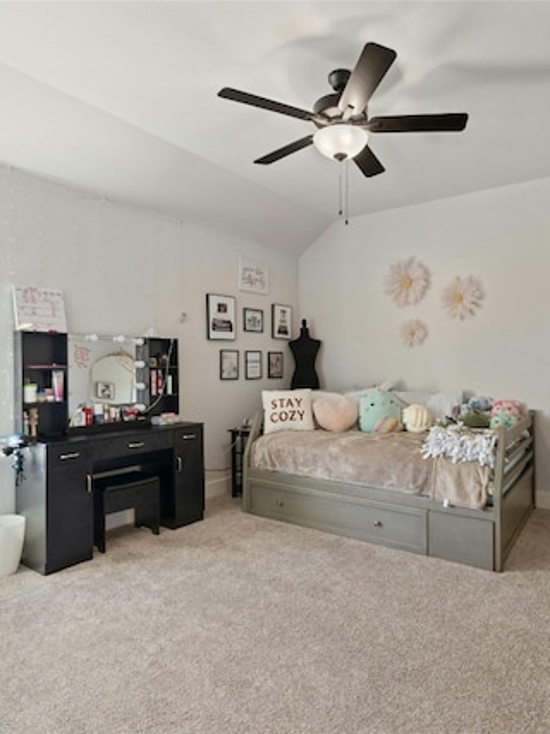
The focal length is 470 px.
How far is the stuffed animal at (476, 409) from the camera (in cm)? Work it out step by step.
Edge pixels: (457, 412), (490, 412)
Actual span ≈ 25.8 cm
Apparent span = 490 − 457 = 33 px
Distance = focal length × actual span ÷ apparent span = 470 × 25.8 ÷ 33 = 367.5 cm
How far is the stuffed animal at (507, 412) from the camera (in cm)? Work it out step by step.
Edge pixels: (489, 414), (525, 414)
Actual span ≈ 27.3 cm
Apparent span = 525 − 489 = 36 px
Distance = focal length × actual span ÷ apparent span = 470 × 27.3 ÷ 36 = 356.4 cm
